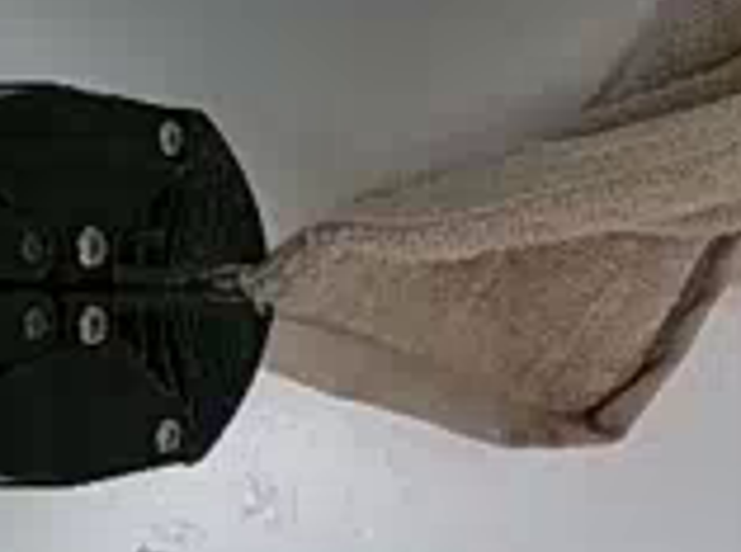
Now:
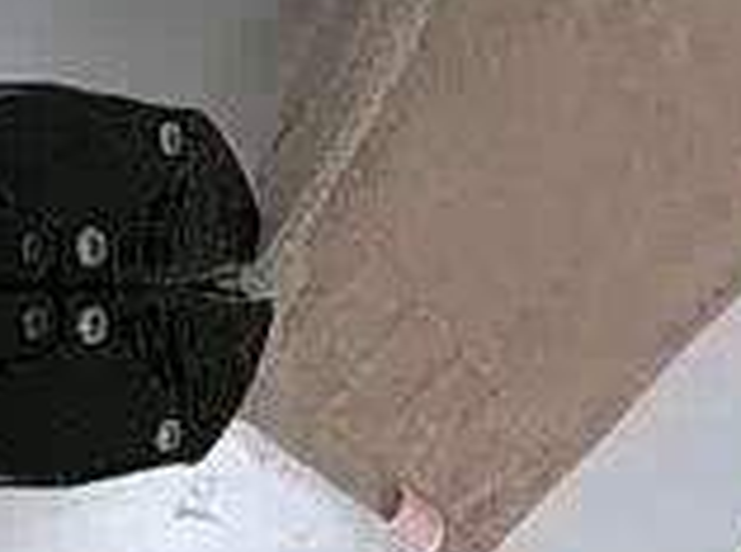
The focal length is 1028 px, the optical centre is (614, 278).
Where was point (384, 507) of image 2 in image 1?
moved
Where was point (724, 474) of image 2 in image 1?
out of view
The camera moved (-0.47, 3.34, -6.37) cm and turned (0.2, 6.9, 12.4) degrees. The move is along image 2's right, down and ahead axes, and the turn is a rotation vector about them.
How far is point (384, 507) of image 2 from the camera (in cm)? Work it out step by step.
Match in image 1: it moved, so can't triangulate
Depth: about 38.9 cm
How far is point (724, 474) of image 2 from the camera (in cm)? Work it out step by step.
Match in image 1: out of view, so can't triangulate
Depth: about 53.5 cm
